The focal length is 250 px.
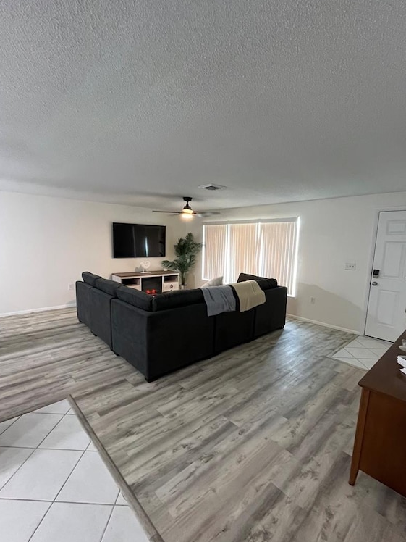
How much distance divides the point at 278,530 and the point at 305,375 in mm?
1696

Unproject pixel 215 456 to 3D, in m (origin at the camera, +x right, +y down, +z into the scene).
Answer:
(0.09, 1.29, 1.70)

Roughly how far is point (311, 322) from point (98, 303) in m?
3.69

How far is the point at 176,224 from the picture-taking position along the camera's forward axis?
6865 mm

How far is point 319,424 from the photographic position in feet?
6.59

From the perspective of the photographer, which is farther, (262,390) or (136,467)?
(262,390)

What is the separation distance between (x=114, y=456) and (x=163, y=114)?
7.56ft

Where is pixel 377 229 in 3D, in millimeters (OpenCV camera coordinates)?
(2658, -625, 3778)

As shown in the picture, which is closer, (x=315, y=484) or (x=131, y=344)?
(x=315, y=484)

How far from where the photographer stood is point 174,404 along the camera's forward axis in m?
2.24

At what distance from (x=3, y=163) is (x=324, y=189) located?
155 inches

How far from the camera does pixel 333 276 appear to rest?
4301mm

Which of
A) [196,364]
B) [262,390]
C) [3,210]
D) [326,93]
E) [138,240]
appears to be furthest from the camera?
[138,240]

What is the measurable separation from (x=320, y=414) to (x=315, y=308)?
8.99 feet

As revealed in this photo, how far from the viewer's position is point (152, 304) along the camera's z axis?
8.66 ft

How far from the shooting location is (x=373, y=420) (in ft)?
4.61

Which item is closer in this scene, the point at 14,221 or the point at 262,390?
the point at 262,390

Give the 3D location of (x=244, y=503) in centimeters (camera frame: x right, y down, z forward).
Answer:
(24, 133, 139)

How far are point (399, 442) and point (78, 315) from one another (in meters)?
4.43

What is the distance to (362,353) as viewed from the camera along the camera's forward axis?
3325 millimetres

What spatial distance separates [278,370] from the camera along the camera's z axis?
9.38 ft

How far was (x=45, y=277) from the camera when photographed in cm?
501

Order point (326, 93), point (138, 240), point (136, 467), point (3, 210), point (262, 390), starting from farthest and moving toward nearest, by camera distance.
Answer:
point (138, 240)
point (3, 210)
point (262, 390)
point (136, 467)
point (326, 93)
